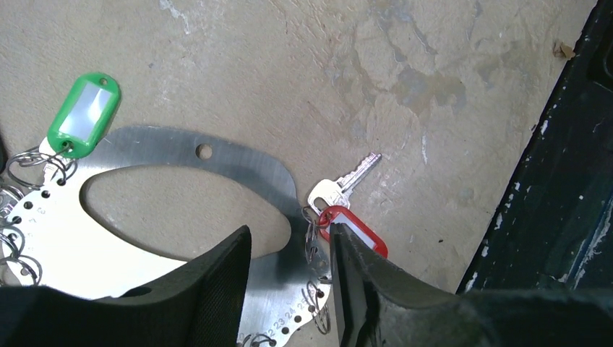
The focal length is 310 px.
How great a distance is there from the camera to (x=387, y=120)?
0.622 feet

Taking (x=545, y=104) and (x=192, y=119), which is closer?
(x=192, y=119)

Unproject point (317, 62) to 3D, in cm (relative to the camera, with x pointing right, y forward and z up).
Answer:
(0.4, 18.4, 6.8)

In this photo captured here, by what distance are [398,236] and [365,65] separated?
0.106m

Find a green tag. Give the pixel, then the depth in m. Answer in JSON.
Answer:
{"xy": [83, 114], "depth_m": 0.165}

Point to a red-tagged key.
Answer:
(357, 229)

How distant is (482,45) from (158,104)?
20.2 cm

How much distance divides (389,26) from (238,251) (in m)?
0.161

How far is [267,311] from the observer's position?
0.177m

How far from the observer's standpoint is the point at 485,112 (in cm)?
19.8

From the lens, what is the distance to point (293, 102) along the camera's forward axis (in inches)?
7.18

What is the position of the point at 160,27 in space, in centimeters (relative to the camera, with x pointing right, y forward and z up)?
(-8.5, 17.3, 8.4)

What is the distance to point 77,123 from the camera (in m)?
0.165

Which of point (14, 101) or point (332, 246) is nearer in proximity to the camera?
point (332, 246)

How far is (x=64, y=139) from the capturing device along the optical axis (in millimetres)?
163

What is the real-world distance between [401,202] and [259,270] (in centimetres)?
9.4

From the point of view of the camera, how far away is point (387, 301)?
2.63 inches

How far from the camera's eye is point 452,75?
195 millimetres

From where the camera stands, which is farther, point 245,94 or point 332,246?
point 245,94
